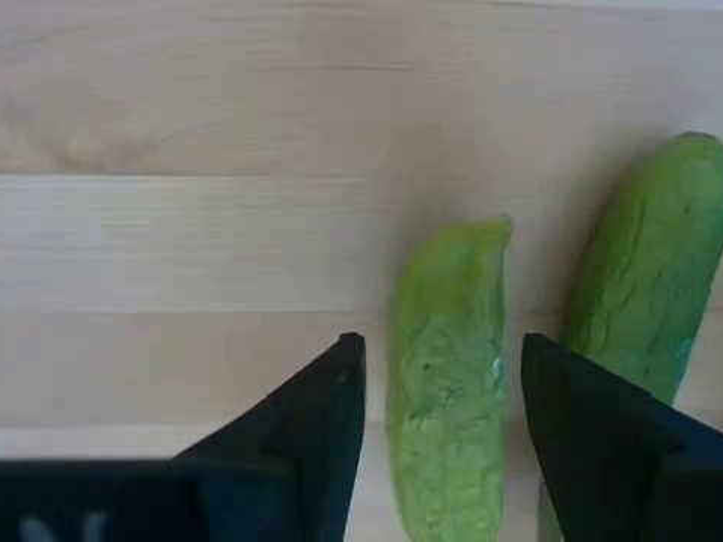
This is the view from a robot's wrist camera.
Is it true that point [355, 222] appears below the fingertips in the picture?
No.
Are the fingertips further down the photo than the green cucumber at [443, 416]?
No.
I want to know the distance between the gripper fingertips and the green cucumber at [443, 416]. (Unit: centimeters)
Looks like 3.6 cm.
